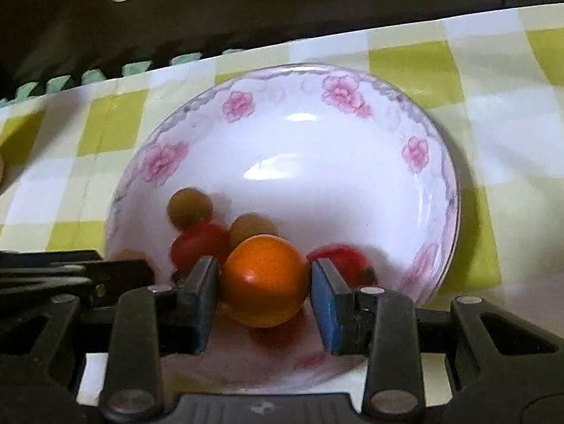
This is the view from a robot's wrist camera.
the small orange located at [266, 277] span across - 1.1 inches
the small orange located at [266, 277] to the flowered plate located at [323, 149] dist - 5.1 inches
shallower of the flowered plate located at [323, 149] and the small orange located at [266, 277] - the small orange
